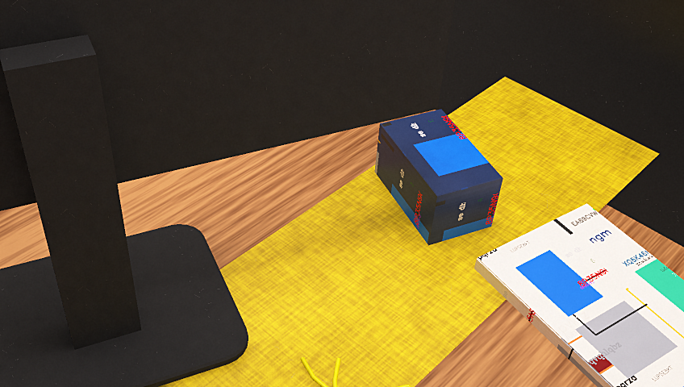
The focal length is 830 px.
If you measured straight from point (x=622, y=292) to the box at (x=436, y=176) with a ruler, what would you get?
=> approximately 7.8 in
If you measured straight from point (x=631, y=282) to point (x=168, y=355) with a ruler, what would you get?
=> approximately 16.5 in
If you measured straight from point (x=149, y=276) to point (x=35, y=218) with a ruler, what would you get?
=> approximately 5.8 in
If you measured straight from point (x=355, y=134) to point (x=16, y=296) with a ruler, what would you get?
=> approximately 15.6 in
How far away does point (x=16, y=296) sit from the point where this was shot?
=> approximately 28.2 in
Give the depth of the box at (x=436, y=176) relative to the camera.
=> approximately 30.8 in
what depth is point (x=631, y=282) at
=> approximately 30.1 in
